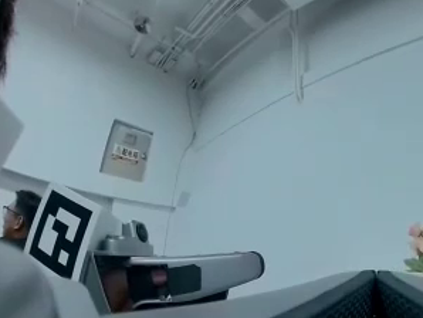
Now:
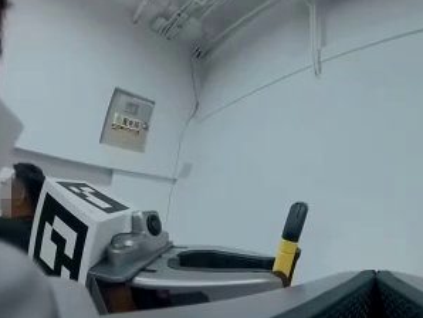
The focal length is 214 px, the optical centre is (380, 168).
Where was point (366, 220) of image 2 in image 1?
[349, 247]
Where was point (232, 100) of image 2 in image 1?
[224, 129]
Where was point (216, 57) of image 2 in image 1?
[211, 88]
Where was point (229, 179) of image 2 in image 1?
[221, 207]
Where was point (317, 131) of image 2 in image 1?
[300, 156]
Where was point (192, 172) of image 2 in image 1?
[190, 200]
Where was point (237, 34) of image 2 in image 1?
[230, 65]
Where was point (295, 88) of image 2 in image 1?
[280, 115]
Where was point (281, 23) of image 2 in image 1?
[269, 51]
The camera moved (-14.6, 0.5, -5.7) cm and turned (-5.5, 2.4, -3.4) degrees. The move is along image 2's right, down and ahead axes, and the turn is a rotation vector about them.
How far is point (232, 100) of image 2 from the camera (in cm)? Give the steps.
Same point in image 1: (224, 129)
Lens distortion: too large to triangulate
Estimated depth ≈ 170.7 cm
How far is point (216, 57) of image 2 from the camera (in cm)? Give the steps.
Same point in image 1: (211, 88)
Lens distortion: too large to triangulate
Estimated depth ≈ 197.7 cm
